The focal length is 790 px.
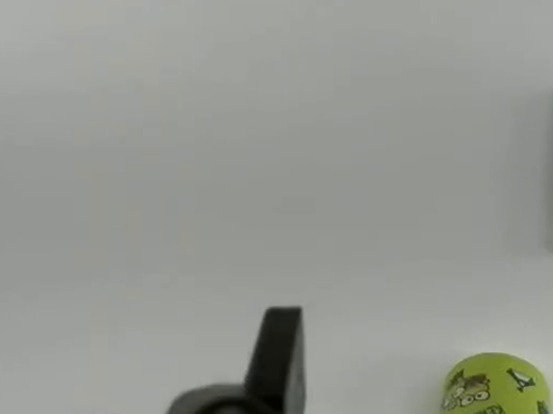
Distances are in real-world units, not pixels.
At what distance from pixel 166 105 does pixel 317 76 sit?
113 mm

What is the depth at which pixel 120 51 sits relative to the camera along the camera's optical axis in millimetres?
564

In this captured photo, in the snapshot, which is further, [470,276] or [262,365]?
[470,276]

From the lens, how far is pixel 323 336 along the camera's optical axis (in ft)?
2.06

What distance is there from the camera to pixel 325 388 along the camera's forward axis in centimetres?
65.3

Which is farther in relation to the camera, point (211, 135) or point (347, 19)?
point (211, 135)

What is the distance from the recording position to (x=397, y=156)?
54.0cm

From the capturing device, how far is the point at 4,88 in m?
0.60

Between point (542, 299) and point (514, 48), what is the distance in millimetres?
188

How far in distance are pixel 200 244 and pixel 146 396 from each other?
0.17 meters

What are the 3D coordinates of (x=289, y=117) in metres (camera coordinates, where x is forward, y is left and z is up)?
(0.549, -0.010, 0.061)

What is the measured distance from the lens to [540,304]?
1.840ft

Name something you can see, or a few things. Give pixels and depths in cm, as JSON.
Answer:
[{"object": "lime-green mug", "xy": [489, 413], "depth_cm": 53.4}]

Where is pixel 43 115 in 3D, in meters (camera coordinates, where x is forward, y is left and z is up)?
(0.604, 0.166, 0.066)

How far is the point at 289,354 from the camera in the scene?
13.5 centimetres

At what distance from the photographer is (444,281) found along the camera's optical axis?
57.5 cm

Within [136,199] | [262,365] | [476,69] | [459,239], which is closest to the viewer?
[262,365]

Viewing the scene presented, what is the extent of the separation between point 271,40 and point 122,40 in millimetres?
104
